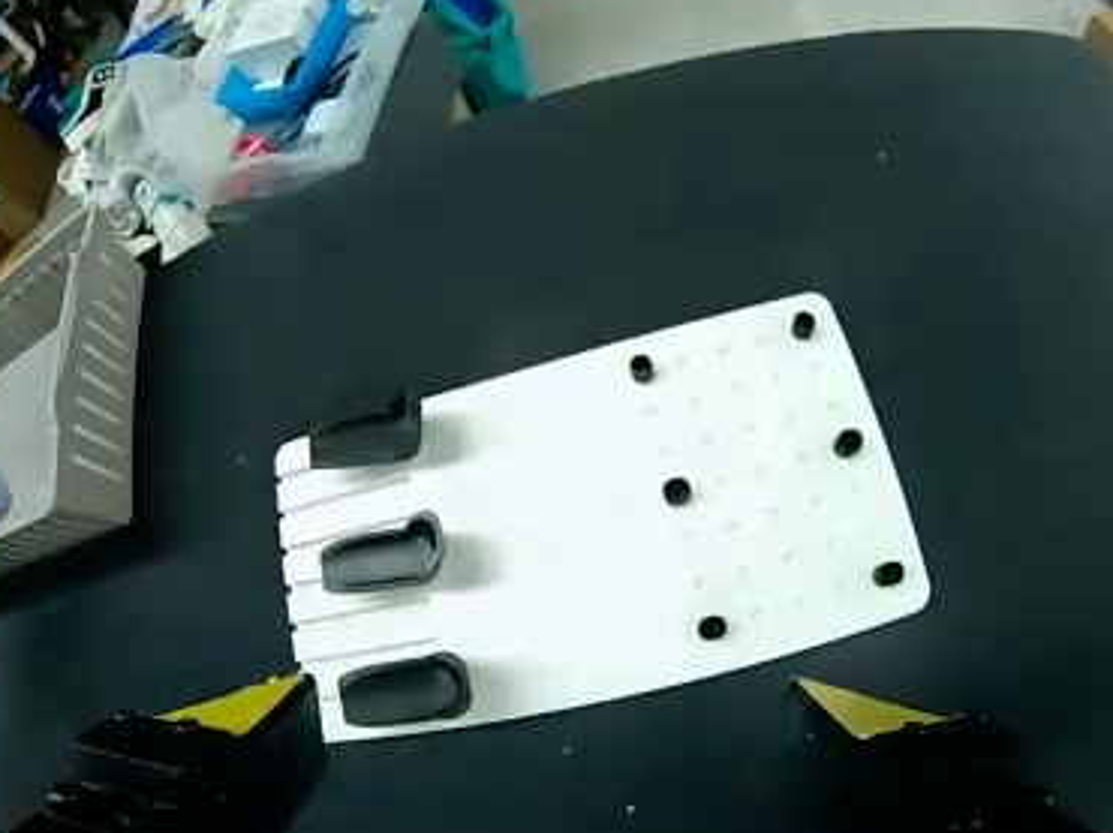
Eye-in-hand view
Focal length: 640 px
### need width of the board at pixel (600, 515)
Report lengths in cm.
The true width of the board at pixel (600, 515) is 15.9 centimeters.

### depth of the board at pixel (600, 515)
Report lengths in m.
From the viewpoint of this photo, the board at pixel (600, 515) is 0.282 meters away.

